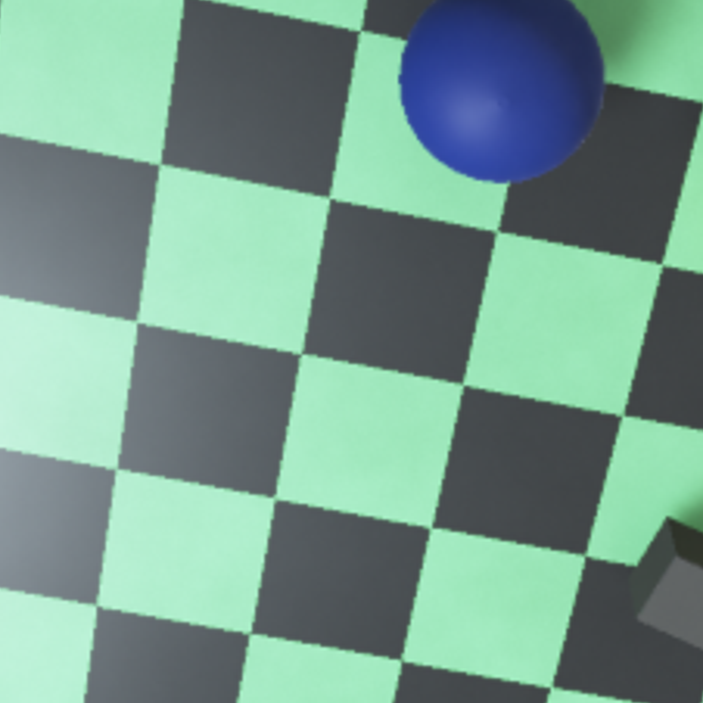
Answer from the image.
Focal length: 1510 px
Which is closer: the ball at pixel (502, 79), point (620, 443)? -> the ball at pixel (502, 79)
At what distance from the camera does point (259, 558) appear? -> 50.6 cm
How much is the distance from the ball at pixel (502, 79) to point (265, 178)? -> 9.9 cm
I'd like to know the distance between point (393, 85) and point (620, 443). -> 13.6 cm
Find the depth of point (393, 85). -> 44.3 cm
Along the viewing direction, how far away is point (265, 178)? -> 45.7 cm
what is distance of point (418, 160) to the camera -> 45.1 cm
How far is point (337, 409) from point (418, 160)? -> 8.6 cm
